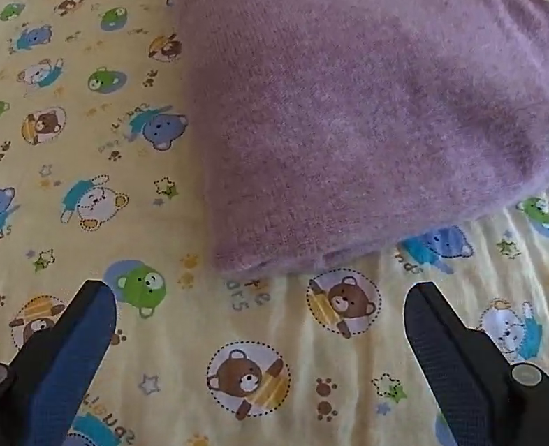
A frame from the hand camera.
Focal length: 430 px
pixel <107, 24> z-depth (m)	0.279
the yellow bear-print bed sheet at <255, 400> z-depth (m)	0.152
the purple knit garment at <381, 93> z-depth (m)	0.164
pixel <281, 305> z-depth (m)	0.173
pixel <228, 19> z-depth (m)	0.173
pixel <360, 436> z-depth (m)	0.143
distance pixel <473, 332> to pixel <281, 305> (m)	0.094
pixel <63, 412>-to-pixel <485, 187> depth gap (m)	0.090
